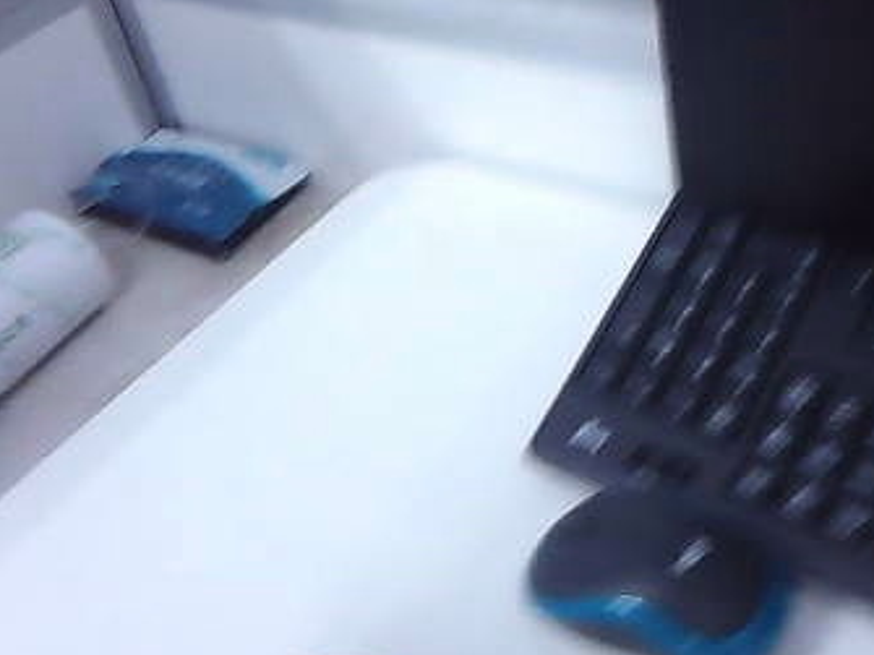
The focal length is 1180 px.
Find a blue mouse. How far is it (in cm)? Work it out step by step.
Location: (635, 570)
Opposite edges: (554, 527), (775, 638)
Apparent span = sqrt((775 - 554)^2 + (638 - 527)^2) = 247 px
Physical span ≈ 9.0 cm
Depth = focal length * physical span / apparent span = 1180 * 9.0 / 247 = 43.0 cm
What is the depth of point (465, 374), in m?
0.541
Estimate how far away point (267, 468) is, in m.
0.510
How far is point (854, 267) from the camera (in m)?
0.483
